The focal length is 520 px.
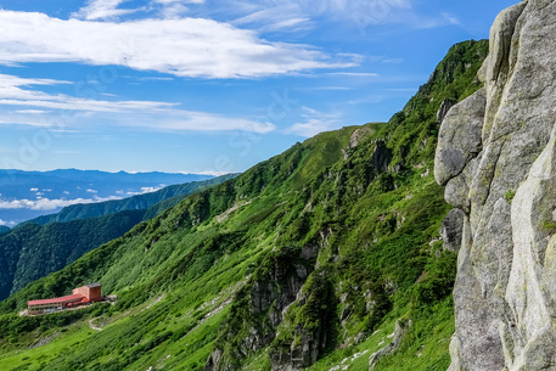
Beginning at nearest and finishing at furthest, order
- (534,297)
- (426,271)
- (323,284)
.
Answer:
(534,297), (426,271), (323,284)

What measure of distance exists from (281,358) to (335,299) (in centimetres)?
933

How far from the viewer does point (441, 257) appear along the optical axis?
48.7 m

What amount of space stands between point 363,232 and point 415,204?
9.29 m

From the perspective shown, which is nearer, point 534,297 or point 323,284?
point 534,297

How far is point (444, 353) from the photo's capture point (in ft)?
118

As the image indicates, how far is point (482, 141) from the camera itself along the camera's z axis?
2580 cm

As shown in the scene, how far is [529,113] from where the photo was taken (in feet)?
69.5

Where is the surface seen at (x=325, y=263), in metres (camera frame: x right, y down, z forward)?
(7.86, 11.85, 80.06)

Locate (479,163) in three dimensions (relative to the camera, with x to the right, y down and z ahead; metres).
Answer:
(9.78, -1.06, 23.71)

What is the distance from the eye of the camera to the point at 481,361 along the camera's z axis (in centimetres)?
2486

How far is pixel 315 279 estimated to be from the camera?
7003cm

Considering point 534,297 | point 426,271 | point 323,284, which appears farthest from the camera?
point 323,284

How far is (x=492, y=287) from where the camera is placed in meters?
24.4

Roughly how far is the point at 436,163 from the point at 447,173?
808mm

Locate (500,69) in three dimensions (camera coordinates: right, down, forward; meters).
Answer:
(10.90, -5.63, 23.67)

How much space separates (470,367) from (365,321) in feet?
107

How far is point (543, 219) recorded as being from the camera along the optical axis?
1813 centimetres

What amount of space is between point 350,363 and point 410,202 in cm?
3388

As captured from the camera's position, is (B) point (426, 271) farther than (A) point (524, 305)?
Yes

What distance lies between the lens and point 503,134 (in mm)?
22291

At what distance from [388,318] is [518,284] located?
37060 millimetres
